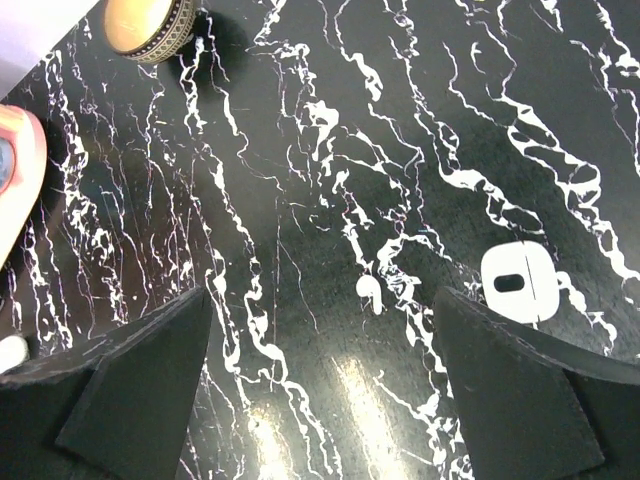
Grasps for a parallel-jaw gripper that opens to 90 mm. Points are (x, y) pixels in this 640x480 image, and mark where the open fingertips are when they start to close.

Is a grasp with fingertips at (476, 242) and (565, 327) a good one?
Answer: Yes

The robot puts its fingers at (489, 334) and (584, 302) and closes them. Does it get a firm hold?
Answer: No

